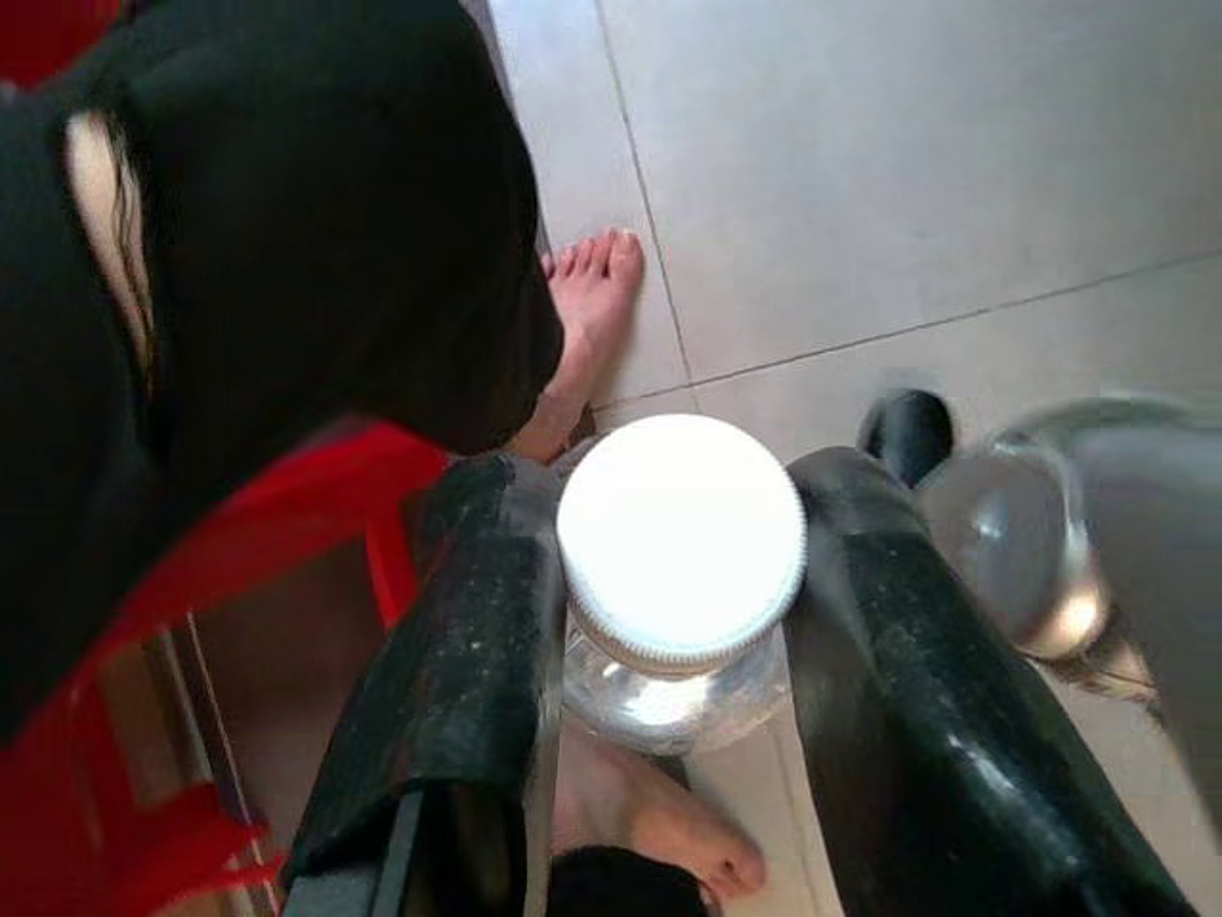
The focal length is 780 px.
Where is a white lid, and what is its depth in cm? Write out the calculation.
Position in the image: (680, 526)
Edges: (659, 417), (709, 669)
Apparent size = sqrt((709 - 659)^2 + (669 - 417)^2) = 257 px
Real size: about 2.9 cm
Depth = focal length * real size / apparent size = 780 * 2.9 / 257 = 8.8 cm
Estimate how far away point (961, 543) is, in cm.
30.0
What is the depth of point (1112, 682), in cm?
26.5
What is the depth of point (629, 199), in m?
0.663
